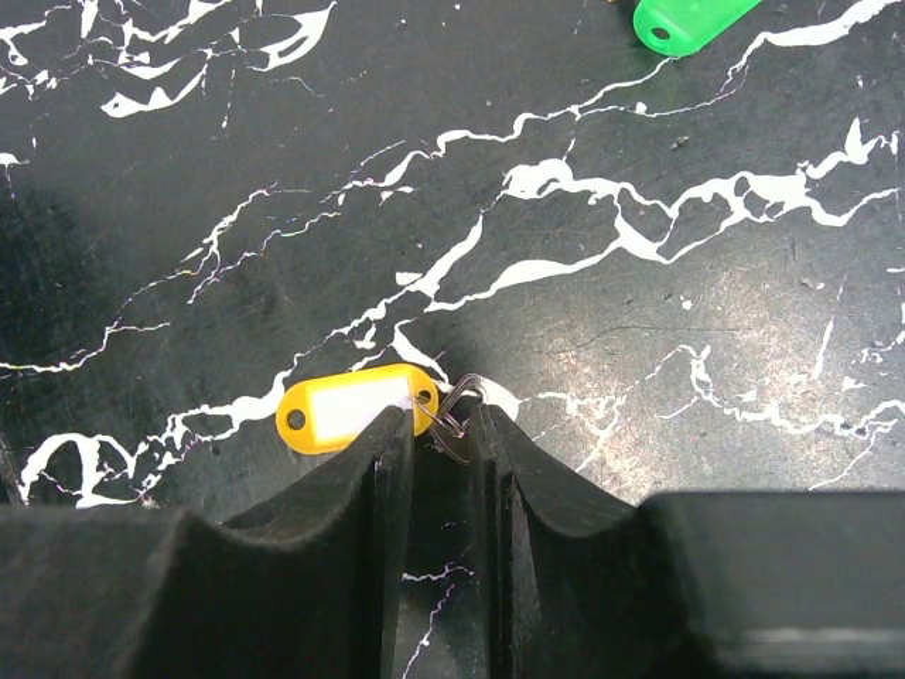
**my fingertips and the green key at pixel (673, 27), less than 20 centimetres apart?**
yes

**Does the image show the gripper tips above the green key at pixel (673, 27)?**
no

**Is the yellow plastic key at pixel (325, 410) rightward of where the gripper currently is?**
no

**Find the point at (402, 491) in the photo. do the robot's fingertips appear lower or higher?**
higher

